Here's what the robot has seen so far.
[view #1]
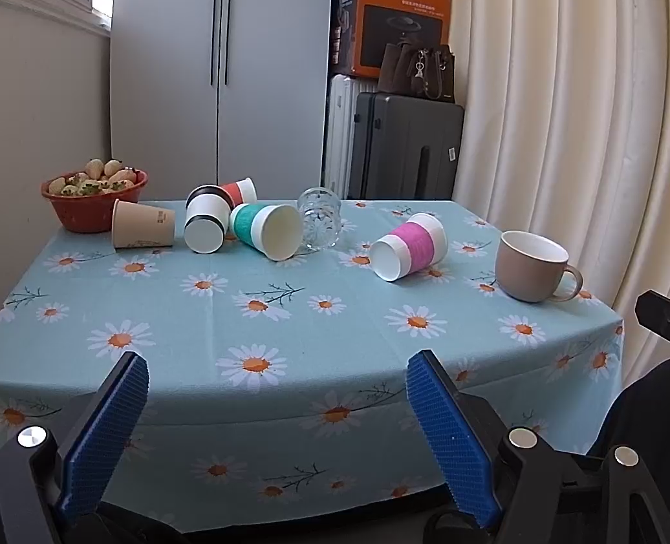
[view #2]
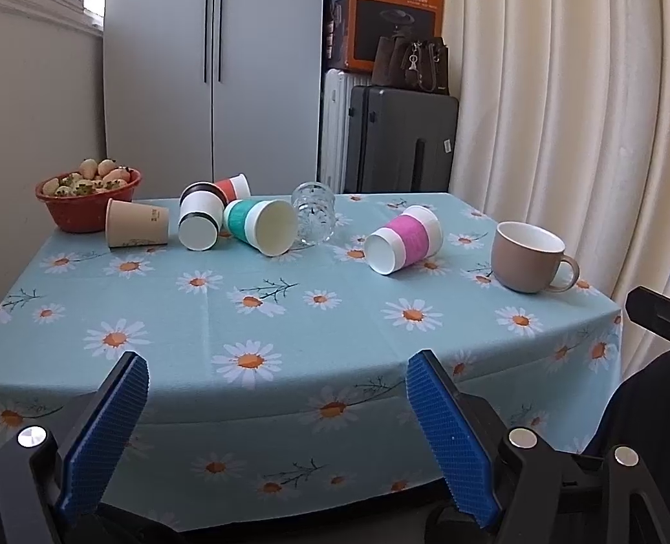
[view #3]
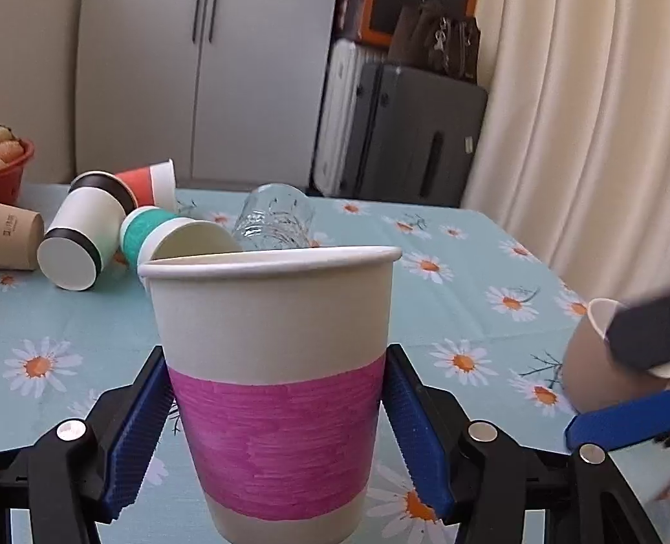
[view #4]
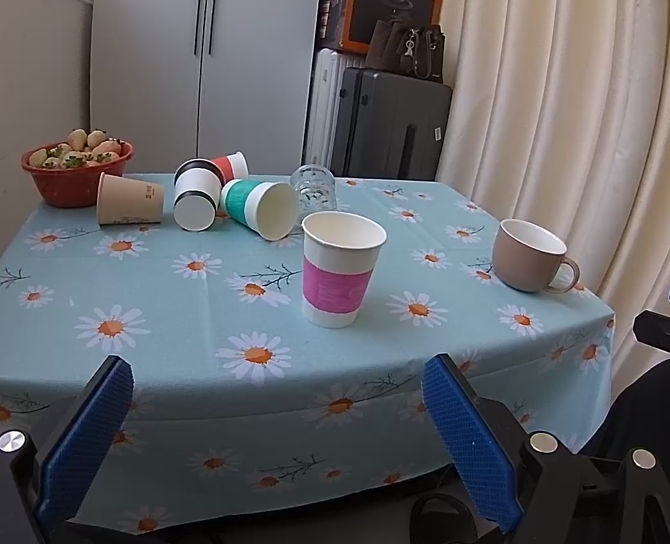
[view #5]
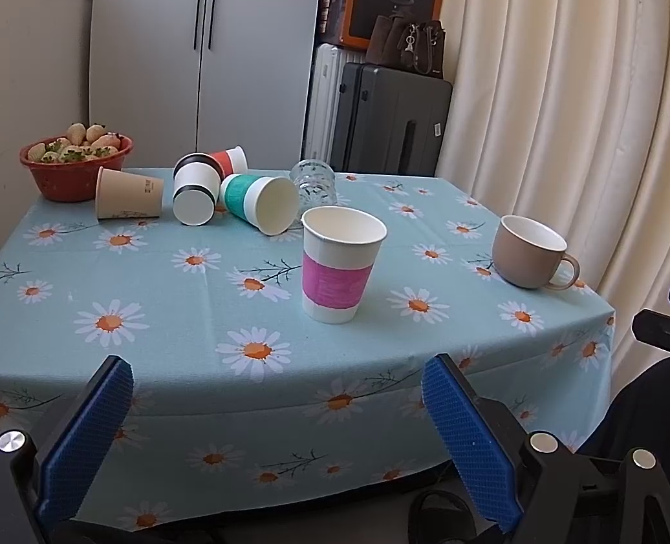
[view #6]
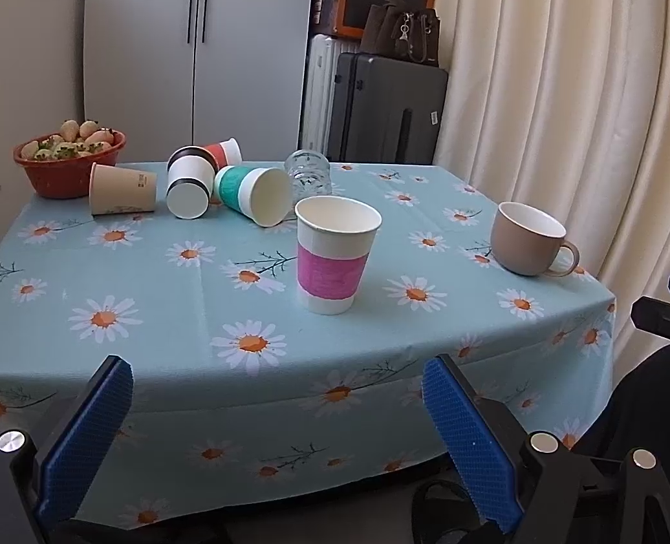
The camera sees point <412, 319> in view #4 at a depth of 40.1 cm.
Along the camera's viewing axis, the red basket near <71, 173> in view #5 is 43.6 cm out.
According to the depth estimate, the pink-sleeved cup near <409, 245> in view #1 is 48.4 cm from the camera.
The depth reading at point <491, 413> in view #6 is 8.4 cm.
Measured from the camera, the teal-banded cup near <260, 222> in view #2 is 48.9 cm away.
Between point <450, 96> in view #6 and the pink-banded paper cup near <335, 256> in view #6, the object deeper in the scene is point <450, 96> in view #6.
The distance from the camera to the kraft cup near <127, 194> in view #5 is 43.8 cm.
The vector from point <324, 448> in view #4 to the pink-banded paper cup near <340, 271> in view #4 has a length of 17.9 cm.
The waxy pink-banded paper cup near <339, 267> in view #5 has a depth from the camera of 32.7 cm.
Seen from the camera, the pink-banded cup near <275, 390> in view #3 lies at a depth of 8.5 cm.
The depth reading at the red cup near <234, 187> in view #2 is 58.8 cm.
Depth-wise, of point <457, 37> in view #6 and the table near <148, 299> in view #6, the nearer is the table near <148, 299> in view #6.
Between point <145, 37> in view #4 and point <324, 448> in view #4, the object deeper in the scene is point <145, 37> in view #4.
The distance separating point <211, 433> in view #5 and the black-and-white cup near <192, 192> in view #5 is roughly 28.6 cm.
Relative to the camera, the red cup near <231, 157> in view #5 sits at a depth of 55.5 cm.
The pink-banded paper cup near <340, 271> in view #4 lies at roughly 32.8 cm from the camera.
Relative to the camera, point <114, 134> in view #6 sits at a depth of 54.0 cm.
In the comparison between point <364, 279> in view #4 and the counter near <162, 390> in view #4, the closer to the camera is the counter near <162, 390> in view #4.
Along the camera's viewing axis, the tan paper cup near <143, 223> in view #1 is 48.2 cm out.
